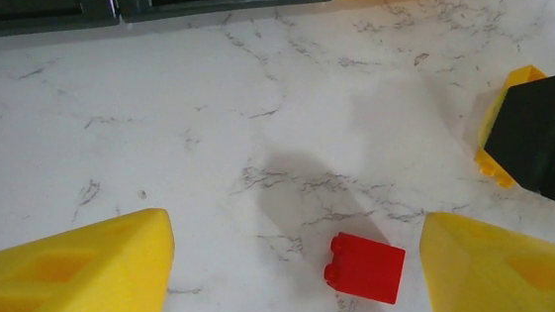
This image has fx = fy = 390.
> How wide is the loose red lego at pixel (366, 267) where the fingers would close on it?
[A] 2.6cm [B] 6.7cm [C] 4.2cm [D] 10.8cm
[C] 4.2cm
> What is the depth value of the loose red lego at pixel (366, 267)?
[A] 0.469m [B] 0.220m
[B] 0.220m
